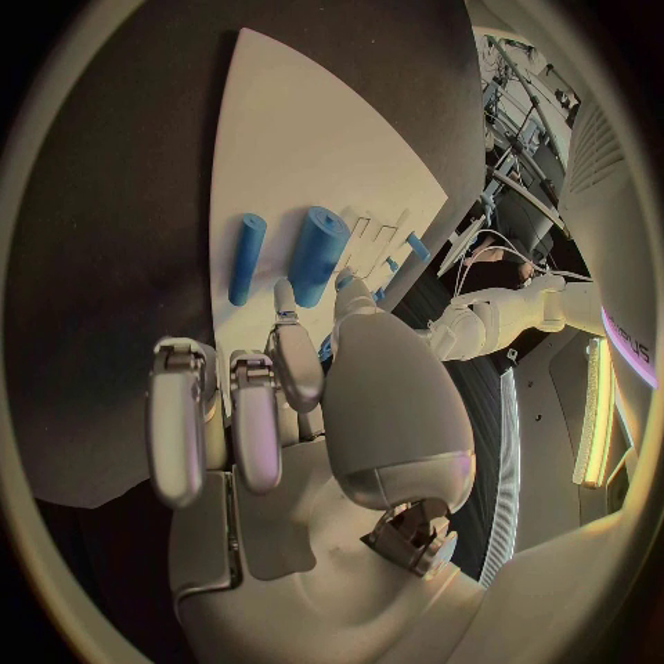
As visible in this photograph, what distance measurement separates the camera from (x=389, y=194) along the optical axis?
163mm

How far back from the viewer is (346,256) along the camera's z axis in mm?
176

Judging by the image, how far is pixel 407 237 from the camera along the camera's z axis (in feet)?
0.853

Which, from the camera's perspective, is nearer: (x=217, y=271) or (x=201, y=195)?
(x=201, y=195)

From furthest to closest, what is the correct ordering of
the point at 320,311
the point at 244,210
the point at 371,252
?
the point at 320,311, the point at 371,252, the point at 244,210

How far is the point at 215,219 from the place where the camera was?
0.276 ft

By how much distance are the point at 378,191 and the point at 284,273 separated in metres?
0.105

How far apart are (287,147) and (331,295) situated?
0.171 meters

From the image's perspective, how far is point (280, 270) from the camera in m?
0.147

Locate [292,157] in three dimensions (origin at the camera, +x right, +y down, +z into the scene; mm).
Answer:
(-20, -79, 87)

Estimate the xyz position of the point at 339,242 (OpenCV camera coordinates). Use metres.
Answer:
(0.008, -0.047, 0.118)

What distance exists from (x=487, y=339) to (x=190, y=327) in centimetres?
45.9

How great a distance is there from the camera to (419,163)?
6.15 inches

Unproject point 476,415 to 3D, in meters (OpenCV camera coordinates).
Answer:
(1.633, 0.739, 1.579)

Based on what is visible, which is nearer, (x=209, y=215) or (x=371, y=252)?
(x=209, y=215)

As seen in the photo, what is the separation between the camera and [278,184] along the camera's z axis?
95mm

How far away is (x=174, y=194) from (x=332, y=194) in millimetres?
103

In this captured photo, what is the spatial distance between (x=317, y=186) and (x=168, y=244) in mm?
96

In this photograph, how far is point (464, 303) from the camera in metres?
0.323

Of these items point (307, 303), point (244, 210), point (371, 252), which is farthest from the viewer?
point (371, 252)

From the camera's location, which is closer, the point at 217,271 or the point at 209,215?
the point at 209,215

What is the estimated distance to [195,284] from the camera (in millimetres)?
103

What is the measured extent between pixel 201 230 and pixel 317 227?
70 millimetres
